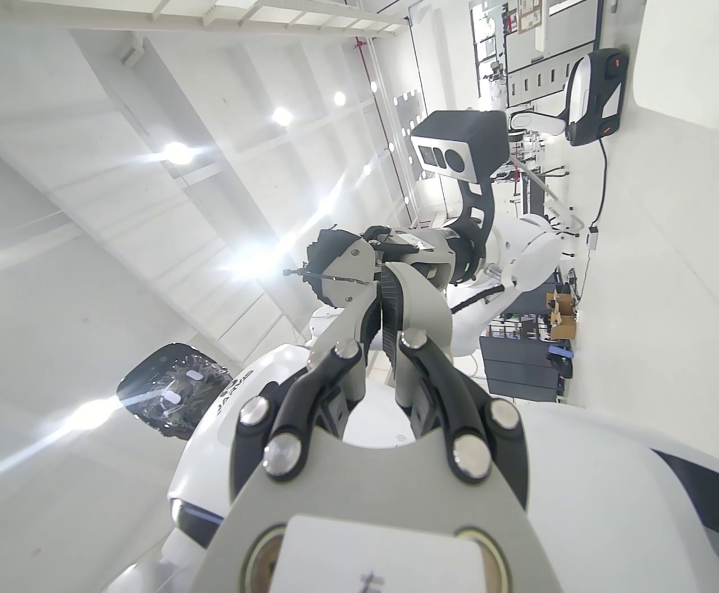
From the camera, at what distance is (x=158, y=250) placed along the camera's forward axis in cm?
385.2

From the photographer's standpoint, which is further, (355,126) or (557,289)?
(355,126)

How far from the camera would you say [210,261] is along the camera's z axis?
437.7cm

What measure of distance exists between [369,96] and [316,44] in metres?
1.583

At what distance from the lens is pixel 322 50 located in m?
5.350

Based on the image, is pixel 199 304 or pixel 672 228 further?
pixel 199 304

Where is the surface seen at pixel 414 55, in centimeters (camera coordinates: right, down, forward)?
(78.8, -519.8, 586.3)

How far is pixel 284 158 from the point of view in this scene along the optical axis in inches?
199.27

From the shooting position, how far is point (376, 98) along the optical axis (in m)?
6.482

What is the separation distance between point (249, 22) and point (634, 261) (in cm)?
663.2

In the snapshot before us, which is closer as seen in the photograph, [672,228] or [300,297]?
[672,228]

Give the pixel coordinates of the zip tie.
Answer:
[326,277]

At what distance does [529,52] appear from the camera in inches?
101.18

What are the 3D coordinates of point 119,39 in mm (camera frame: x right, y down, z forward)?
(-3618, -3300, 3427)

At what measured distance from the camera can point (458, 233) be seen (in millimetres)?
239

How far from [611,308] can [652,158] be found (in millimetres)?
1447

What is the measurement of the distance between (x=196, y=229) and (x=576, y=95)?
521.3cm

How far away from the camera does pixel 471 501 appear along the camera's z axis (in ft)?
0.167
